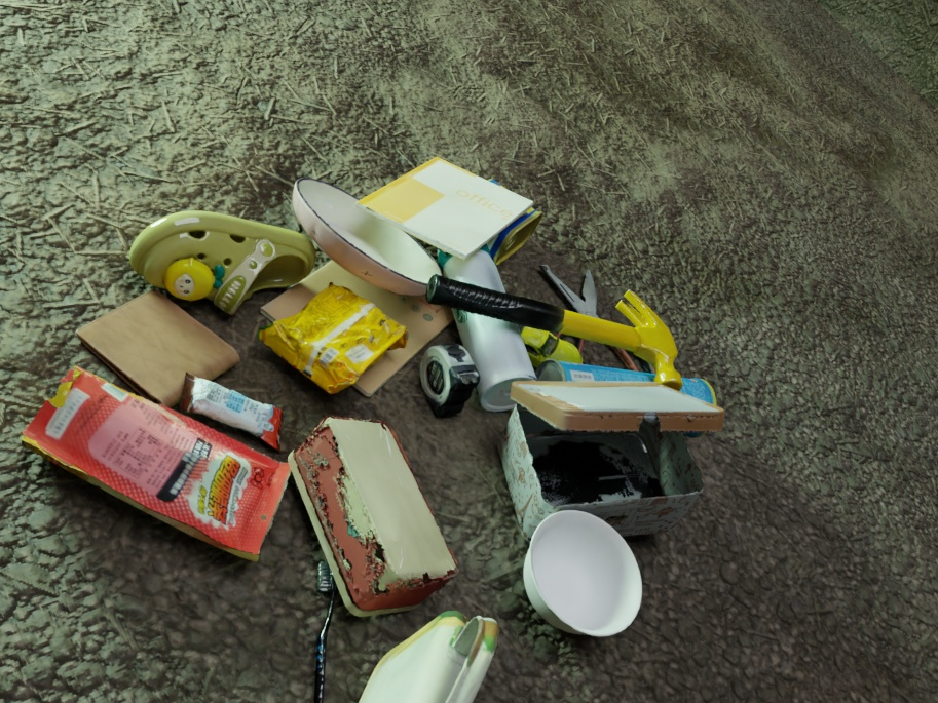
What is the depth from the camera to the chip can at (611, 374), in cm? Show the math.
Opposite edges: (536, 368), (718, 394)
Physical size across the line of sight ≈ 20.9 cm
Apparent size = √((718 − 536)² + (394 − 368)²) = 184 px
Focal length ≈ 940 px
Distance = focal length × physical size / apparent size = 940 × 20.9 / 184 = 106.8 cm
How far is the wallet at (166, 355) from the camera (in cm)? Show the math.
Opposite edges: (77, 331), (238, 361)
Physical size across the line of sight ≈ 15.3 cm
Apparent size = √((238 − 77)² + (361 − 331)²) = 164 px
Distance = focal length × physical size / apparent size = 940 × 15.3 / 164 = 87.7 cm
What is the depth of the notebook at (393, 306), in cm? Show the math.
Opposite edges: (261, 307), (452, 320)
Physical size across the line of sight ≈ 21.1 cm
Apparent size = √((452 − 261)² + (320 − 307)²) = 191 px
Distance = focal length × physical size / apparent size = 940 × 21.1 / 191 = 103.8 cm
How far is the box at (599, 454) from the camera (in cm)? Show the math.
Opposite edges: (506, 421), (722, 421)
Physical size across the line of sight ≈ 21.2 cm
Apparent size = 722 − 506 = 216 px
Distance = focal length × physical size / apparent size = 940 × 21.2 / 216 = 92.3 cm
